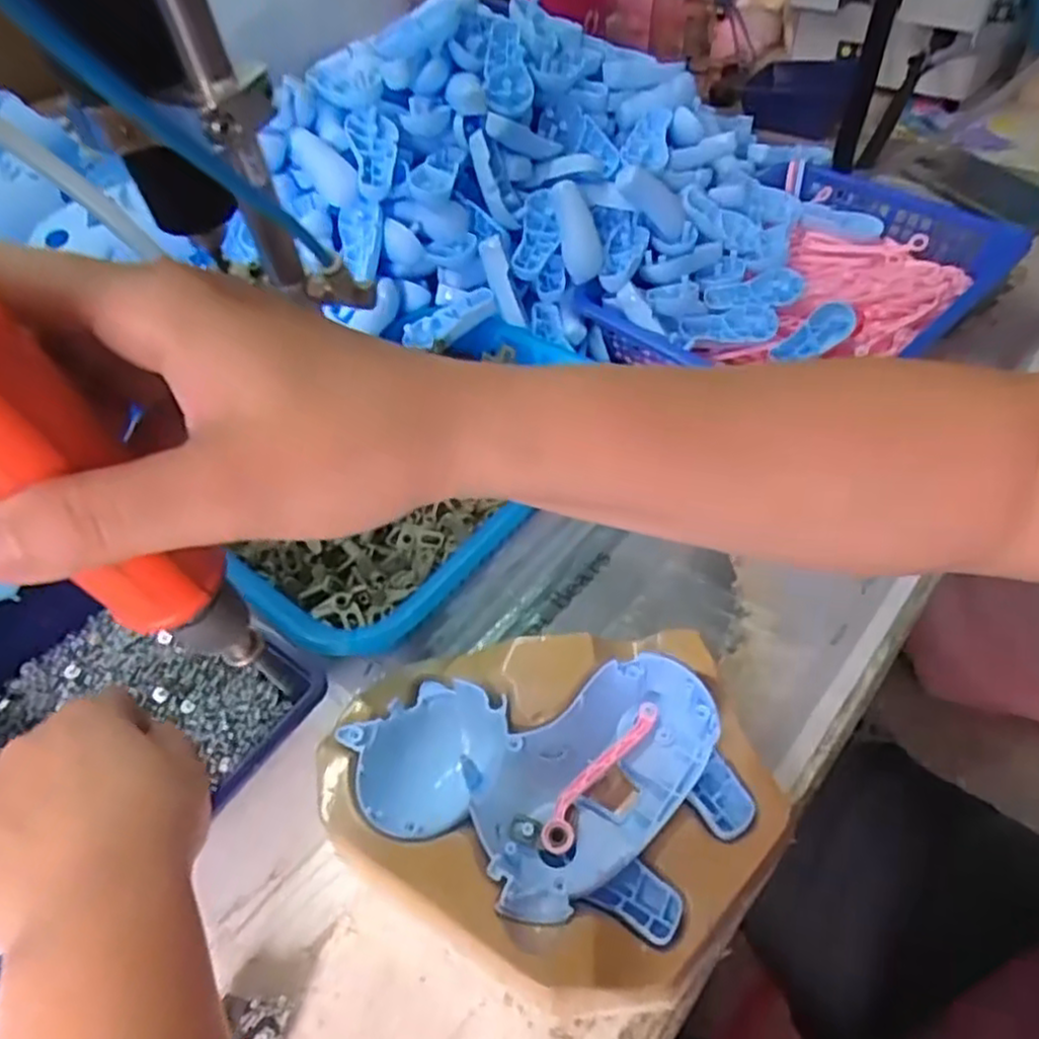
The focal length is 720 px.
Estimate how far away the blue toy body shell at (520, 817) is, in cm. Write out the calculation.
Edge pixels: (355, 804), (756, 804)
True size ~ 17.5 cm
Apparent size = 756 - 355 = 401 px
Distance from the camera = focal length * true size / apparent size = 720 * 17.5 / 401 = 31.4 cm
